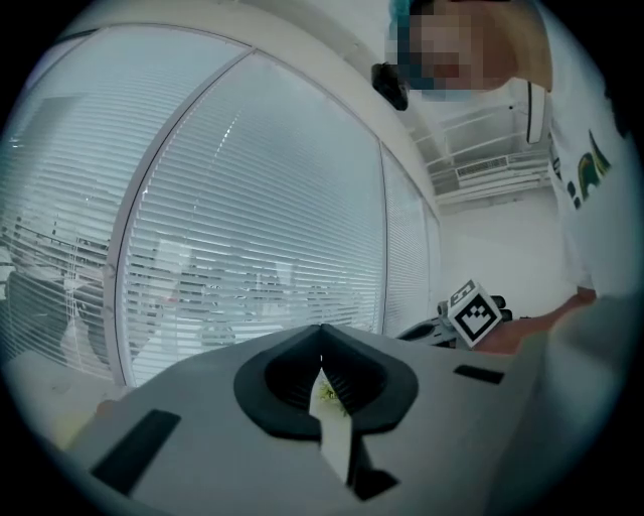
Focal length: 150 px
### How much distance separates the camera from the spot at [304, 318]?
I'd estimate 48.7cm.

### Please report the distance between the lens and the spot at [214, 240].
Looks like 33.5cm.

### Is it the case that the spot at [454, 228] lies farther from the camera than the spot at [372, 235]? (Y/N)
Y.

